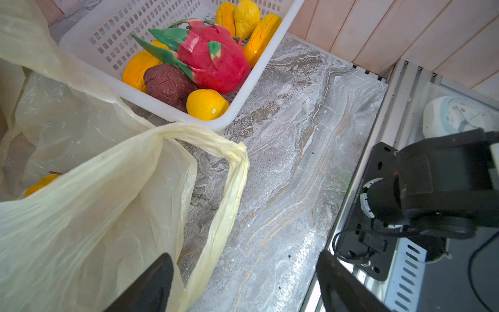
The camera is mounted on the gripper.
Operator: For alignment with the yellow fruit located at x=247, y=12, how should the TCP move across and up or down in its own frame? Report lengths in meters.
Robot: Go 0.011 m to the right and 0.177 m up.
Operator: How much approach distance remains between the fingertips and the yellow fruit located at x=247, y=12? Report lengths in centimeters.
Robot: Roughly 36.3 cm ahead of the tips.
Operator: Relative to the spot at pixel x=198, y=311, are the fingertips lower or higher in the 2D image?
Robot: The fingertips are higher in the 2D image.
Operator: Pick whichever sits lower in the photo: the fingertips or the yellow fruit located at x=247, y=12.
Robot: The fingertips are lower in the photo.
